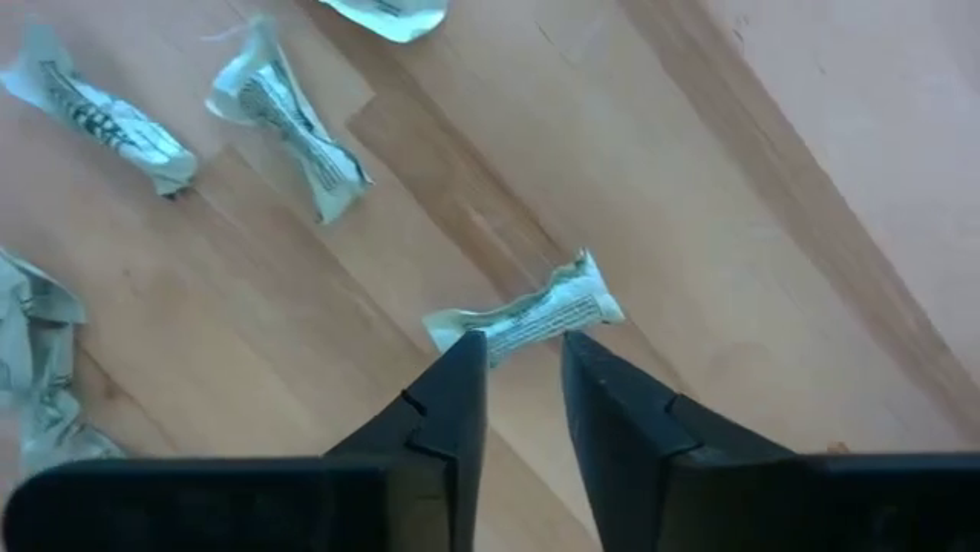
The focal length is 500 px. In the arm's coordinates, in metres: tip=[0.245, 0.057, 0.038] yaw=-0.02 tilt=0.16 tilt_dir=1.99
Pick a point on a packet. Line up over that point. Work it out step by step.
Packet: pixel (530, 313)
Spot straight below the gripper: (532, 305)
Offset right in the image ≈ 0.000 m
Offset up in the image ≈ -0.003 m
Image right, in the arm's axes = (cos(yaw), sin(yaw)) = (cos(-0.02), sin(-0.02)) = (1.000, -0.020)
Image up, in the arm's axes = (-sin(yaw), cos(yaw)) = (0.020, 1.000)
Move = offset right × image right + offset up × image up = 0.000 × (1.000, -0.020) + (-0.003) × (0.020, 1.000) = (0.000, -0.003) m
Goal = tip + move = (0.245, 0.057) + (0.000, -0.003) = (0.245, 0.054) m
Length of the move = √(0.000² + (-0.003)²) = 0.003 m
Lined up before moving (within 0.02 m)? 0.003 < 0.02, so yes
